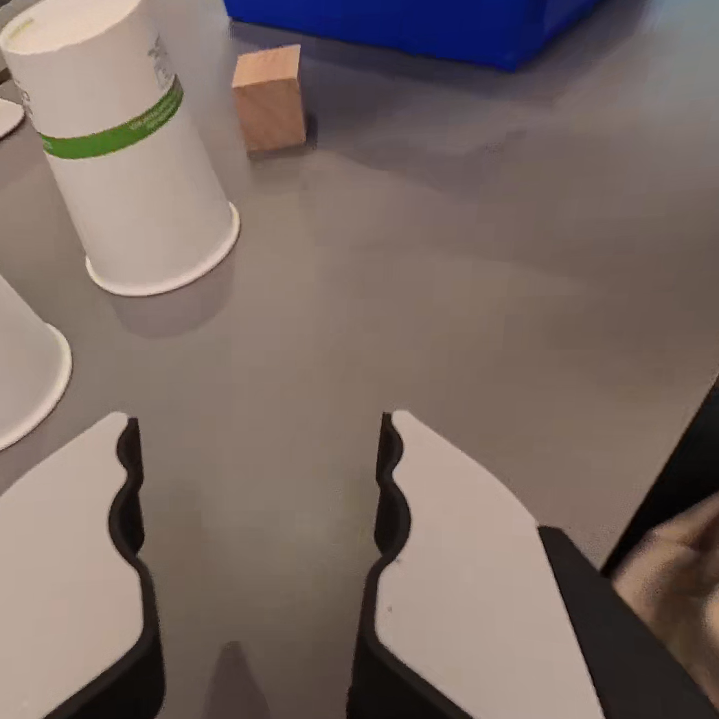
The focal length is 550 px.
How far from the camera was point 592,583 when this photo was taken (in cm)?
8.3

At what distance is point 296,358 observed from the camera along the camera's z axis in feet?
0.818

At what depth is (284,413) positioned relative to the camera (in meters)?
0.229

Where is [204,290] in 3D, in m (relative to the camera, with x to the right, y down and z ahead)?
(-0.083, -0.032, 0.285)

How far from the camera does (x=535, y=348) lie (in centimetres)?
24.4

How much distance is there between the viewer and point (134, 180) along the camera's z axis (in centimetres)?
25.2

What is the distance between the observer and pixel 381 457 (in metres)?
0.122

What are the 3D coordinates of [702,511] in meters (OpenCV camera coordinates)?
(0.166, 0.081, 0.300)

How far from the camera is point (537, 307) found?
0.851ft

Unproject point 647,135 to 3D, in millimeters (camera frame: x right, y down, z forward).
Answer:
(138, -105, 336)

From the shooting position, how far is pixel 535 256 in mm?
282

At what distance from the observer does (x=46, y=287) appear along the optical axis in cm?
29.8
